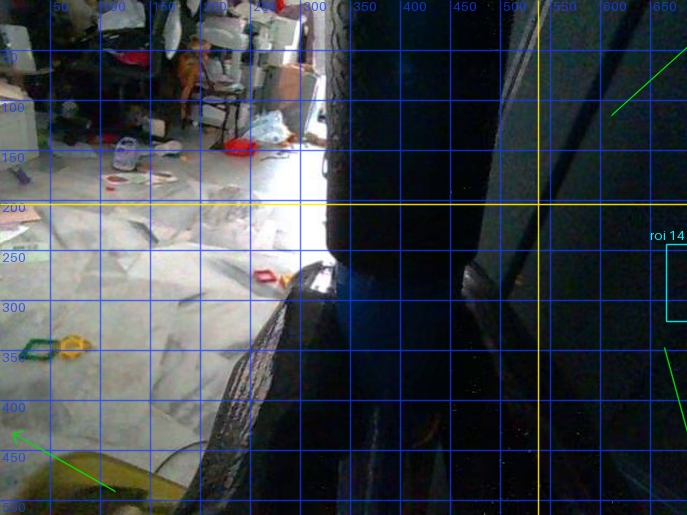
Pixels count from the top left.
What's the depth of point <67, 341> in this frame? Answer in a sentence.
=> It's about 107.2cm away.
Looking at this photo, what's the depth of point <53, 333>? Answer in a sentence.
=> That's 108.6cm.
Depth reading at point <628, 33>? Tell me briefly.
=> Roughly 29.3cm from the viewpoint.
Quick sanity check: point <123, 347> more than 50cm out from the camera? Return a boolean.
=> true
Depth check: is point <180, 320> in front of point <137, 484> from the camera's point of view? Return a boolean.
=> false
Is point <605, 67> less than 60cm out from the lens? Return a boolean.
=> true
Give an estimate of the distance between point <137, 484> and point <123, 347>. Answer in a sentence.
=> I get 62.2cm.
